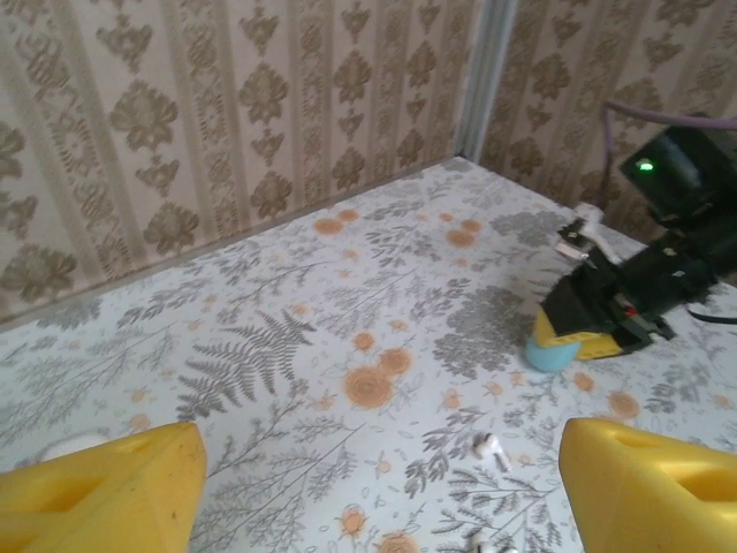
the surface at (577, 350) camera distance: 43.4 cm
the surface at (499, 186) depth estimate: 74.7 cm
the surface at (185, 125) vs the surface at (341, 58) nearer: The surface at (185, 125)
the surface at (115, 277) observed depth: 52.3 cm
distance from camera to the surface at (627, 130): 66.1 cm
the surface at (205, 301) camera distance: 48.4 cm
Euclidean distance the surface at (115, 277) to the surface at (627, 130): 72.8 cm
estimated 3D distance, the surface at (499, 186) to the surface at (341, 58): 32.8 cm
